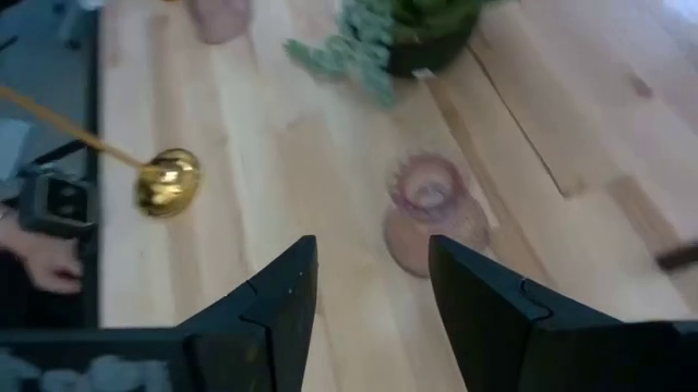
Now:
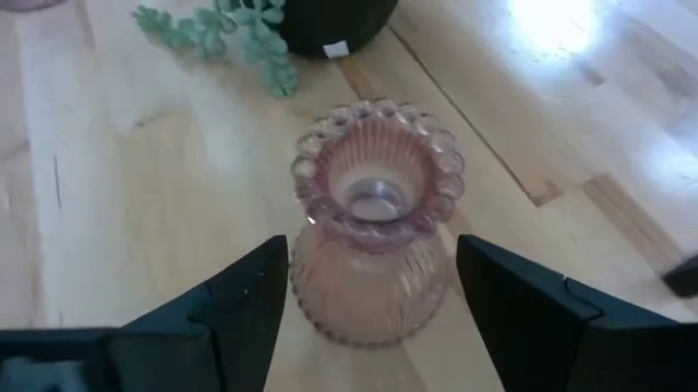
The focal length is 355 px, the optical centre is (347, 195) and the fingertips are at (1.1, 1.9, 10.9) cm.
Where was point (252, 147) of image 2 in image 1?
[363, 145]
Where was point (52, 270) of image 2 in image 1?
[247, 219]
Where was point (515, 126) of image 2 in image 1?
[560, 133]
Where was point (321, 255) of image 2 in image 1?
[401, 222]
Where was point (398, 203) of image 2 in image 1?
[442, 198]
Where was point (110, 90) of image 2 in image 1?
[271, 101]
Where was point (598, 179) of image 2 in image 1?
[622, 179]
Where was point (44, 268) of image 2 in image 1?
[243, 218]
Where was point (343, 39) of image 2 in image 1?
[428, 68]
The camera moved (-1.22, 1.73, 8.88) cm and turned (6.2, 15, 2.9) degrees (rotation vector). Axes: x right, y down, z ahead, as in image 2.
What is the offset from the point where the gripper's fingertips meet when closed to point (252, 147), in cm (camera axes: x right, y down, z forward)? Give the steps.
In image 1: (363, 145)
Lens distortion: small
With the camera's turn undone = (363, 145) rotated by (-6.2, -15, -2.9) degrees = (267, 185)
Parallax in y = 185 - 147 = 38 px
Pixels from centre = 185 - 195 = -10 px
Depth = (focal length * move down - pixels from centre * move ahead) / parallax = (355 * 1.73 - (-10) * 8.88) / 38 = (614.15 - (-88.8)) / 38 = 702.95 / 38 = 18.5 cm
Right of the camera = (x - centre x) * depth / focal length = (252 - 347) * 18.5 / 355 = -5.0 cm
Down from the camera = (y - centre y) * depth / focal length = (147 - 195) * 18.5 / 355 = -2.5 cm
From the fingertips = (right, down, depth) - fingertips = (-5.0, -2.5, 18.5) - (1.1, 1.9, 10.9) = (-6.1, -4.4, 7.6) cm
If I closed now, would that point be between the fingertips? no
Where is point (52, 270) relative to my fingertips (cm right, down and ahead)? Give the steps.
In image 1: (247, 219)
Lens distortion: small
With the camera's turn undone = (247, 219) rotated by (-6.2, -15, -2.9) degrees = (136, 272)
Parallax in x = 136 - 52 = 84 px
Pixels from centre = 136 - 347 = -211 px
Depth = (focal length * move right - pixels from centre * move ahead) / parallax = (355 * (-1.22) - (-211) * 8.88) / 84 = (-433.1 - (-1873.68)) / 84 = 1440.58 / 84 = 17.1 cm
Right of the camera ≈ -14.4 cm
Down from the camera ≈ 3.7 cm
From the fingertips = (right, down, depth) - fingertips = (-14.4, 3.7, 17.1) - (1.1, 1.9, 10.9) = (-15.5, 1.8, 6.2) cm
If I closed now, would that point be between the fingertips? no
